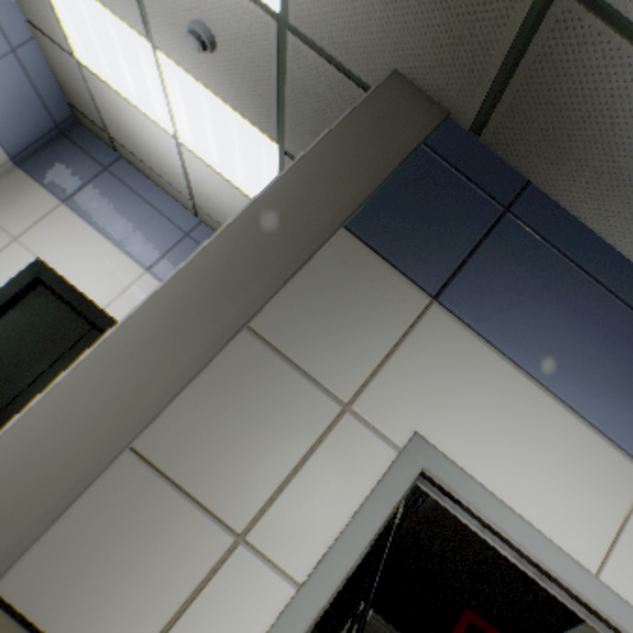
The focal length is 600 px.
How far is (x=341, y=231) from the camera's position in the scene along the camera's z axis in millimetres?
2195

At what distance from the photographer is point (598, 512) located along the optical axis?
1.93m

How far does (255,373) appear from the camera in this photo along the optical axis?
2024 mm

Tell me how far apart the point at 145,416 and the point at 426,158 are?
137 centimetres

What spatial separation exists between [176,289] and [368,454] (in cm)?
82

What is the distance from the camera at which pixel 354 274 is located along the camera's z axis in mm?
2147

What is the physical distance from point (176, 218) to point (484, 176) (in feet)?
13.7

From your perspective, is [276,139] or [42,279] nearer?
[276,139]

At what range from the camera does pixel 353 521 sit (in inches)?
73.3

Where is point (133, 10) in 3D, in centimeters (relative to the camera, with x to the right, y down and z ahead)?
(-100, -175, 363)

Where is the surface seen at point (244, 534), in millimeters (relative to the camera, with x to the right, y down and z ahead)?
(-195, 648, 1877)

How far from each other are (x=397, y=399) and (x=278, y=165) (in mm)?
2299

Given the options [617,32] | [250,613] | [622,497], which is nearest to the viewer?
[617,32]

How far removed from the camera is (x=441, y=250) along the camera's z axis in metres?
2.20

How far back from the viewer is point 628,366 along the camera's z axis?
2096mm

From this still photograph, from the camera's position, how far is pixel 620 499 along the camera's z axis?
1.95m

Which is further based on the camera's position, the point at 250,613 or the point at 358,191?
the point at 358,191

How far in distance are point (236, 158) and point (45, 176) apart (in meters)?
2.63

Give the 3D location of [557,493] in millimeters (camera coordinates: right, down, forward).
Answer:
(828, 605, 1944)

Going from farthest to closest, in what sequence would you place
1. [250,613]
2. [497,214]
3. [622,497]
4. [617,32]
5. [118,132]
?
[118,132], [497,214], [622,497], [250,613], [617,32]

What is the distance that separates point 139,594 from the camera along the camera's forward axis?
1821 mm

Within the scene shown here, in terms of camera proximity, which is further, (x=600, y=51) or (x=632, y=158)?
(x=632, y=158)

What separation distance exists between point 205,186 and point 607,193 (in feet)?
12.1
